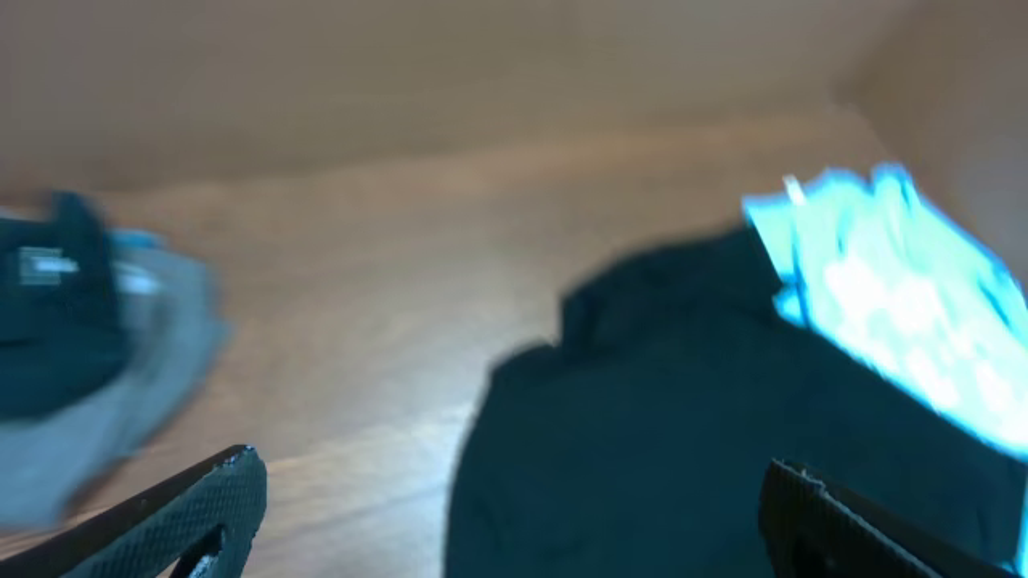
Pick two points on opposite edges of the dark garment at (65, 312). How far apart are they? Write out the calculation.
Real size: about 18.2 cm
Endpoints: (65, 195), (65, 405)
Size in pixels = 405 - 195 = 210 px
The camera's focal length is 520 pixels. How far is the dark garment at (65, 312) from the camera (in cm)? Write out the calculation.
Distance = focal length * real size / size in pixels = 520 * 18.2 / 210 = 45.1 cm
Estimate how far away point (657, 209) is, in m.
0.76
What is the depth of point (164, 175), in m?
0.63
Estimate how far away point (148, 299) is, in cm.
51.7
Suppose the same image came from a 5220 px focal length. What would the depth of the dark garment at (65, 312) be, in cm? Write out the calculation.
Distance = focal length * real size / size in pixels = 5220 * 18.2 / 210 = 452.4 cm
